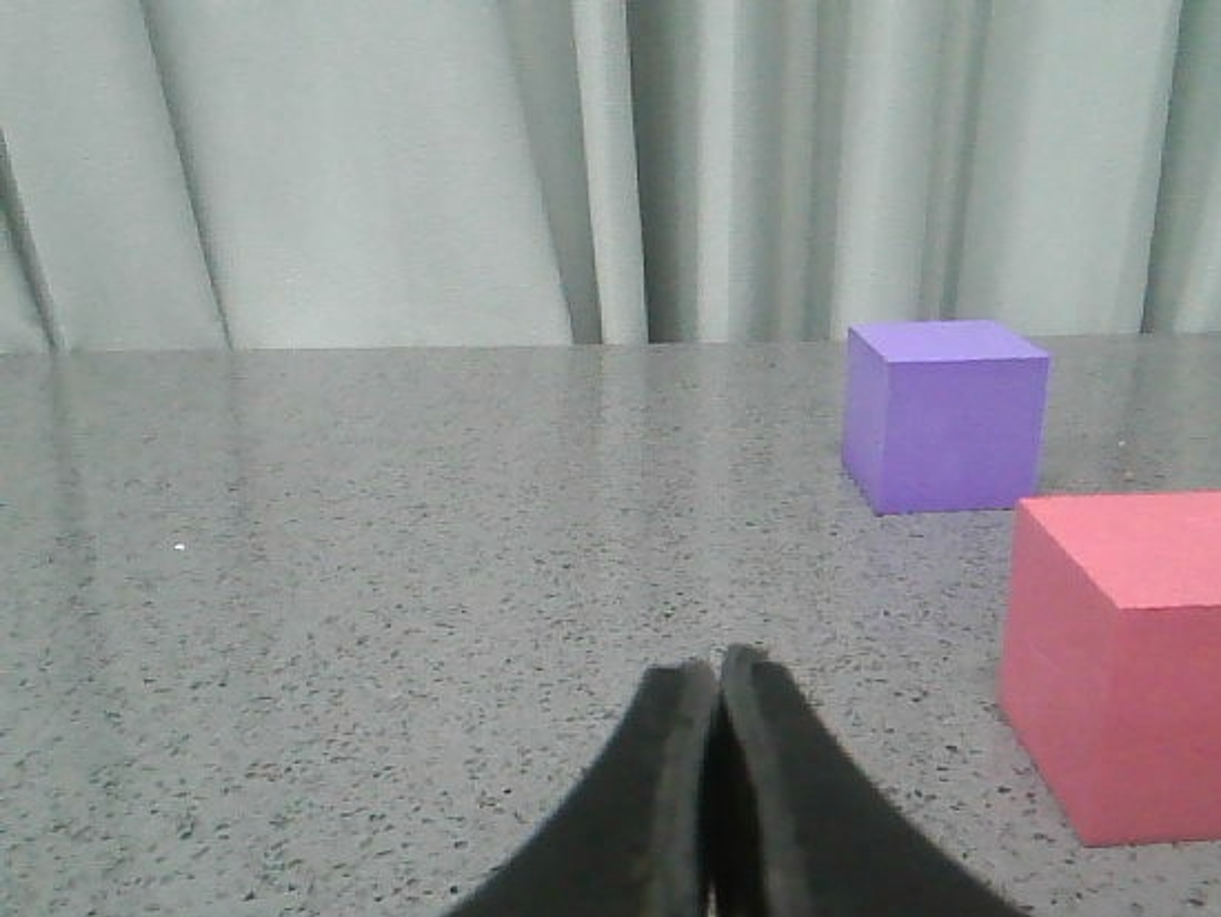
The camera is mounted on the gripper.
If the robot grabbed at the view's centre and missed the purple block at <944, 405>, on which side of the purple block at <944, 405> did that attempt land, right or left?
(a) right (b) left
b
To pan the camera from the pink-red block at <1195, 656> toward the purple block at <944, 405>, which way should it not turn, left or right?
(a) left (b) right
b
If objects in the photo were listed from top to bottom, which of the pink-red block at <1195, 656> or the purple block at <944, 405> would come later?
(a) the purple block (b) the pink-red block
b
